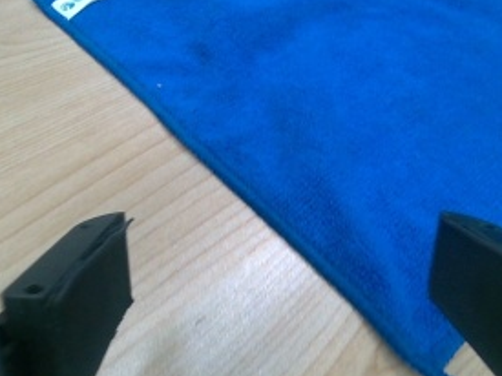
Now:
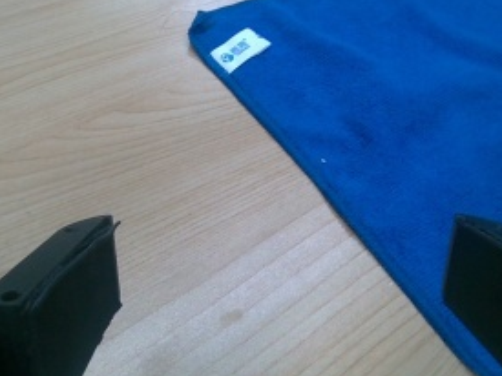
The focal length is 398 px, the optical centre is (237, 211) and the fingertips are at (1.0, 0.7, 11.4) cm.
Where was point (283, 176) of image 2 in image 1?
[114, 105]
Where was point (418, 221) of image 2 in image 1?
[259, 126]
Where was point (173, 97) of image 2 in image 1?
[4, 47]
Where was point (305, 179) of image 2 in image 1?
[138, 105]
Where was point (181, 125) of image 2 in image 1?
[9, 71]
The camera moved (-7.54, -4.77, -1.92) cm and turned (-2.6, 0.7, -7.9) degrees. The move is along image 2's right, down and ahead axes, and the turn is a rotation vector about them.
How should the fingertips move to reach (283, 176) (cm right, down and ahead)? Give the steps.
Match in image 1: (114, 105)
Lens distortion: small
Without the rotation = (114, 105) rotated by (2.6, -0.7, 7.9) degrees = (124, 68)
Disparity in x = 124 - 283 = -159 px
Pixels from centre = 124 - 237 = -113 px
Depth = (focal length * move right - pixels from centre * move ahead) / disparity = (398 * (-7.54) - (-113) * (-1.92)) / (-159) = (-3000.92 - 216.96) / (-159) = -3217.88 / (-159) = 20.2 cm
Right of the camera = (x - centre x) * depth / focal length = (283 - 237) * 20.2 / 398 = 2.3 cm
Down from the camera = (y - centre y) * depth / focal length = (176 - 211) * 20.2 / 398 = -1.8 cm
From the fingertips = (right, down, depth) - fingertips = (2.3, -1.8, 20.2) - (1.0, 0.7, 11.4) = (1.3, -2.5, 8.8) cm
Is that point where the fingertips would close? no
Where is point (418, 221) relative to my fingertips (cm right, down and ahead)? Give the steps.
Match in image 1: (259, 126)
Lens distortion: small
Without the rotation = (259, 126) rotated by (2.6, -0.7, 7.9) degrees = (267, 111)
Disparity in x = 267 - 418 = -151 px
Pixels from centre = 267 - 237 = 30 px
Depth = (focal length * move right - pixels from centre * move ahead) / disparity = (398 * (-7.54) - 30 * (-1.92)) / (-151) = (-3000.92 - (-57.6)) / (-151) = -2943.32 / (-151) = 19.5 cm
Right of the camera = (x - centre x) * depth / focal length = (418 - 237) * 19.5 / 398 = 8.9 cm
Down from the camera = (y - centre y) * depth / focal length = (221 - 211) * 19.5 / 398 = 0.5 cm
From the fingertips = (right, down, depth) - fingertips = (8.9, 0.5, 19.5) - (1.0, 0.7, 11.4) = (7.9, -0.2, 8.1) cm
Is that point where the fingertips would close? no
